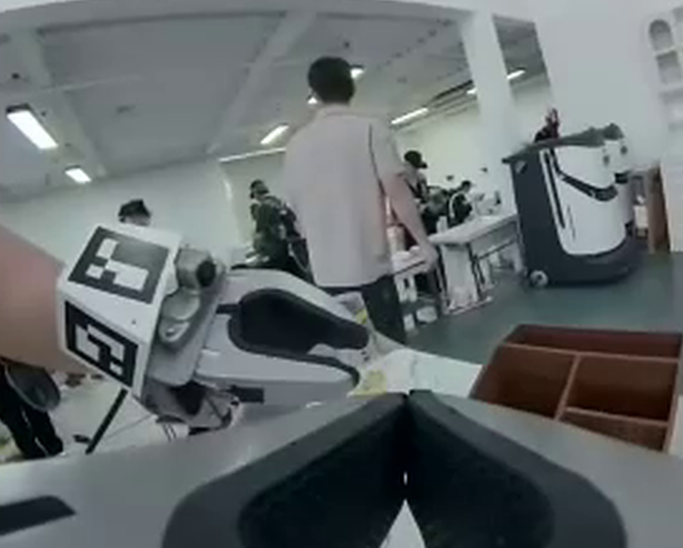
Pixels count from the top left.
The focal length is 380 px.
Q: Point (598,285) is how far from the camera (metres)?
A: Depth: 2.25 meters.
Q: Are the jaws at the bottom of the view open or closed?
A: Closed, or very nearly so.
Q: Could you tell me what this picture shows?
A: It is a gripper's view of a busy indoor workspace, with another marker-covered gripper device on the left, a brown compartment box on the right, and several people and tables in the background.
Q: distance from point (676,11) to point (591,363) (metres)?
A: I get 3.38 meters.
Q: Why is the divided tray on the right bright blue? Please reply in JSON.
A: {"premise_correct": false, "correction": "The divided tray on the right is brown, not bright blue."}
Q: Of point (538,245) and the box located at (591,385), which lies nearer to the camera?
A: Pretty sure it's the box located at (591,385).
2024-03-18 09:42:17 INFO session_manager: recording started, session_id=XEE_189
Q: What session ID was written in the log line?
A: The session ID in the log line is XEE_189.
